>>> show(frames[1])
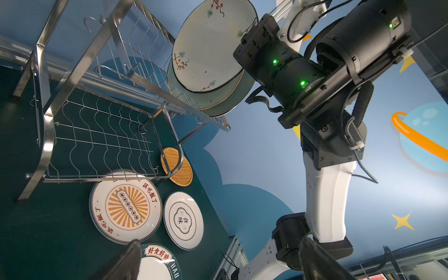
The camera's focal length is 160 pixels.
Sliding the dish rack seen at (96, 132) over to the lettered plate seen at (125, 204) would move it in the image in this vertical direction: down.
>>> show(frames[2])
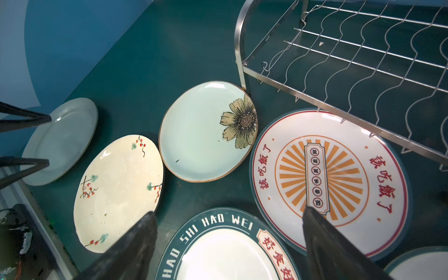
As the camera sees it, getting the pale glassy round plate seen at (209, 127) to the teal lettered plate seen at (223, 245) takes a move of 2.9 centimetres right, 16.2 centimetres down and 8.8 centimetres back.
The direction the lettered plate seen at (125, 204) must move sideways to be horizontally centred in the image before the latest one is right.
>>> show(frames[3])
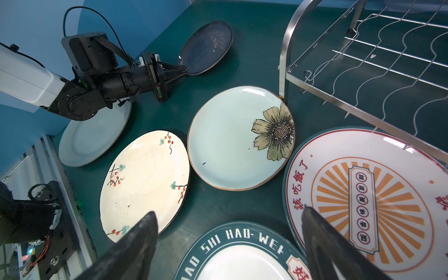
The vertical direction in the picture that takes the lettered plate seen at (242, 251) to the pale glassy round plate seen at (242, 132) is up.
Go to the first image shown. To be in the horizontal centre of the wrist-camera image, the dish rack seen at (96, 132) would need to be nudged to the right.
